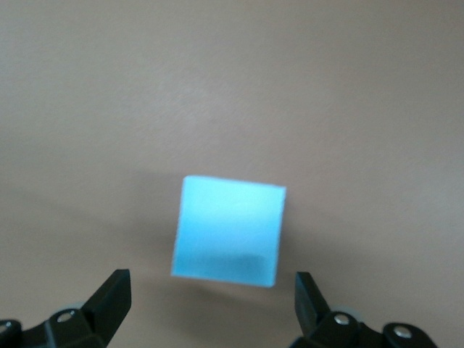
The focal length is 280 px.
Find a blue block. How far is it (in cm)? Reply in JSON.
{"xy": [229, 217], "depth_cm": 16.2}
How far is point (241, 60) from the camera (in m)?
0.22
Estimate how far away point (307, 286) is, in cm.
13.0
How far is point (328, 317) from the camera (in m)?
0.11
